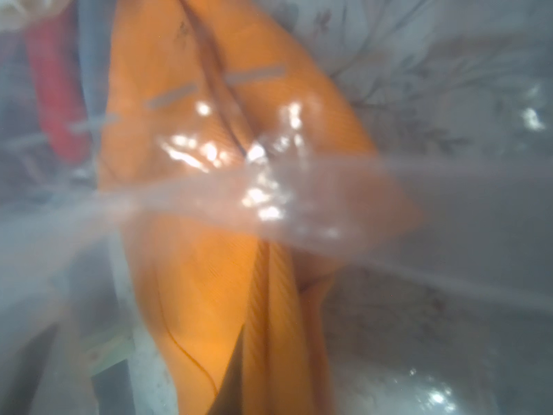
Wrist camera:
point 528,111 camera depth	63mm
point 516,47 camera depth	63mm
point 304,36 camera depth	103mm
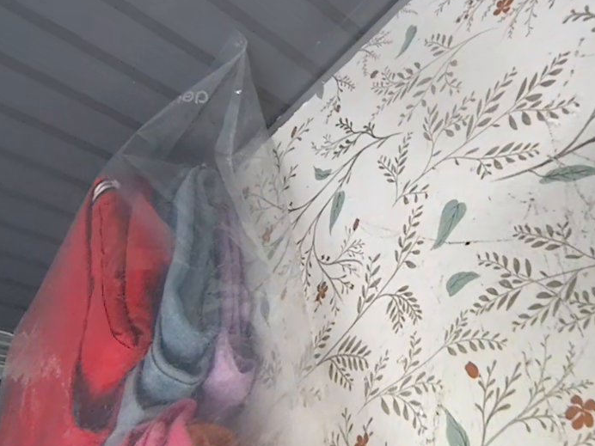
point 155,426 camera depth	412mm
point 220,418 camera depth	434mm
point 535,339 camera depth	267mm
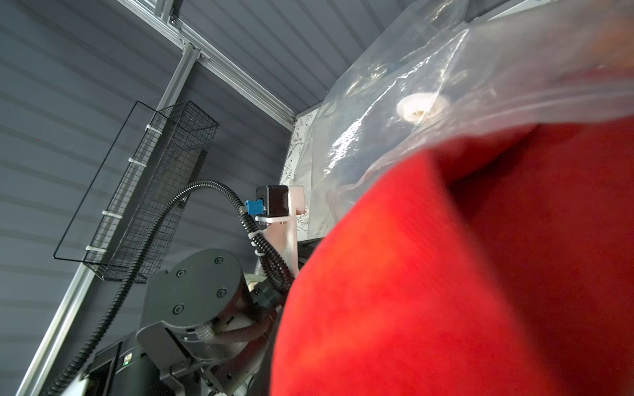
point 125,226 camera depth	526mm
point 267,122 camera depth	811mm
point 161,287 camera depth	158mm
